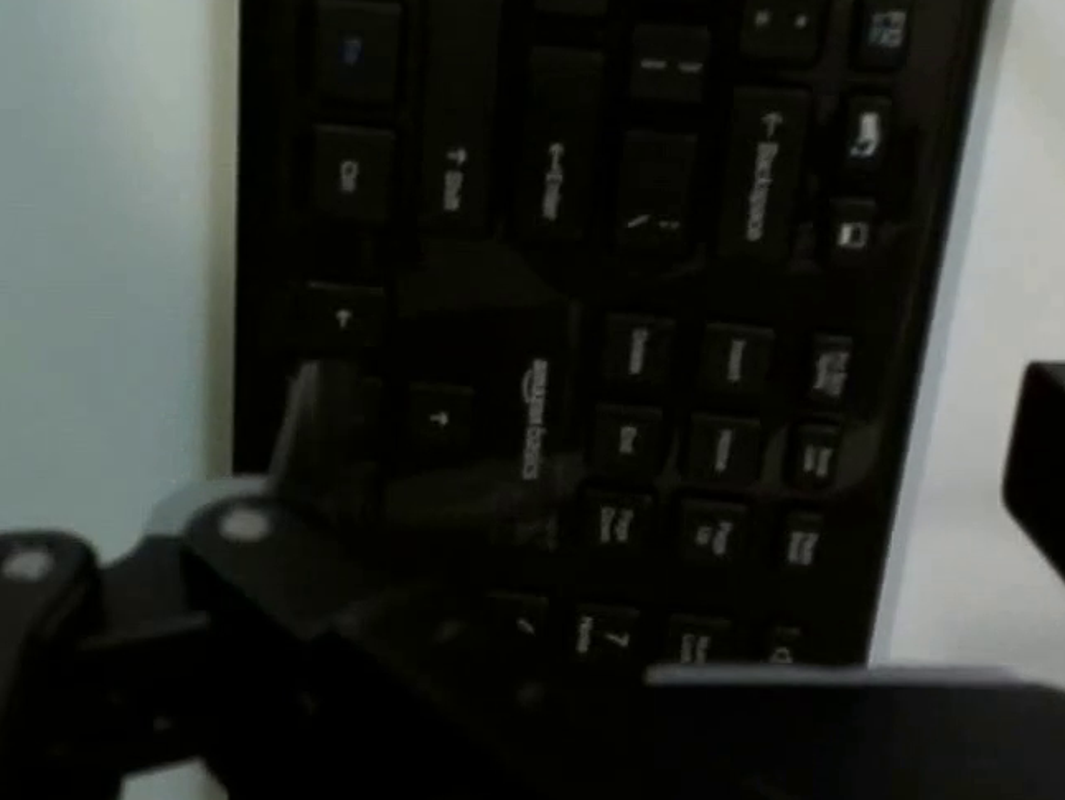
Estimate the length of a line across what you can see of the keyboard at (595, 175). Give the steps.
Real size ≈ 13.4 cm
Endpoints: (239, 171), (954, 181)
Size in pixels = √((954 - 239)² + (181 - 171)²) = 715 px
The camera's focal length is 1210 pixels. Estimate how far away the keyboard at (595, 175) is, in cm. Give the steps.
Distance = focal length × real size / size in pixels = 1210 × 13.4 / 715 = 22.7 cm
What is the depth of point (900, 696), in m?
0.095
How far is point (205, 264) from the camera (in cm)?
25.8
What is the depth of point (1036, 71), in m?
0.226
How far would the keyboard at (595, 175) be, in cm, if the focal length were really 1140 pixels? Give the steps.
Distance = focal length × real size / size in pixels = 1140 × 13.4 / 715 = 21.4 cm
